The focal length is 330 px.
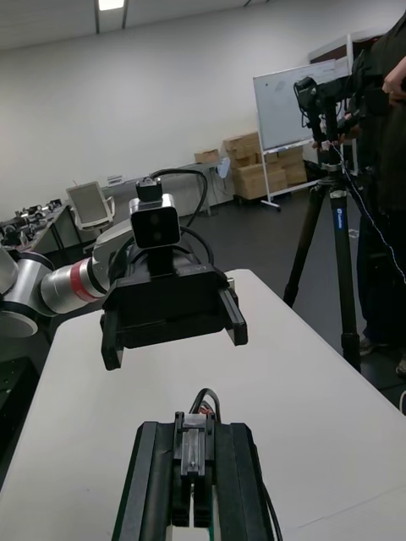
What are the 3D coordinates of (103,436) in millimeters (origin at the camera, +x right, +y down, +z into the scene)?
(-191, 333, 665)

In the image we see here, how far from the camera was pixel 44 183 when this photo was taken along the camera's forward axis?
178.20 inches

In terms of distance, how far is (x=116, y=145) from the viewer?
4.569 m

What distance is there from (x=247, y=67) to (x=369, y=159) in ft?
14.958

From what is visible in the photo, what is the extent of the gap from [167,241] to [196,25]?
5129 millimetres

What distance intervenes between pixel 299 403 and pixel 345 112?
2.441 feet

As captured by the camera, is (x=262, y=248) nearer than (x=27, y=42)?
Yes

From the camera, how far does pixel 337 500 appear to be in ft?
1.514

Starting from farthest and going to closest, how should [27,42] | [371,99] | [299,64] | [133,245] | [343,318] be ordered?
1. [299,64]
2. [27,42]
3. [343,318]
4. [371,99]
5. [133,245]

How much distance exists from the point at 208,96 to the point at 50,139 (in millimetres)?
2228

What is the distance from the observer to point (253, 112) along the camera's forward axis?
15.842 feet

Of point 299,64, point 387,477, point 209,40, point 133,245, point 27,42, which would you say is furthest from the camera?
point 299,64

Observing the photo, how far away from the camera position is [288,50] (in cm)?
465.6

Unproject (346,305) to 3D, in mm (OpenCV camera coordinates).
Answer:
(440, 102, 983)

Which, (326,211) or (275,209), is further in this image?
(275,209)

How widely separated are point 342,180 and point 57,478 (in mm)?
999

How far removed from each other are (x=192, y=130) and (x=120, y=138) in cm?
101.4

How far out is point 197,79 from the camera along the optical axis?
177.81 inches

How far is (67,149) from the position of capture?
14.594 ft

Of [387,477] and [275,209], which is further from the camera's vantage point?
[275,209]

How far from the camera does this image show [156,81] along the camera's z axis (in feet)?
14.486

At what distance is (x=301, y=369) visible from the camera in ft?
2.347

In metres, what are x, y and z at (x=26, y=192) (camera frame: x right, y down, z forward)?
(-2.340, -1.081, 4.504)
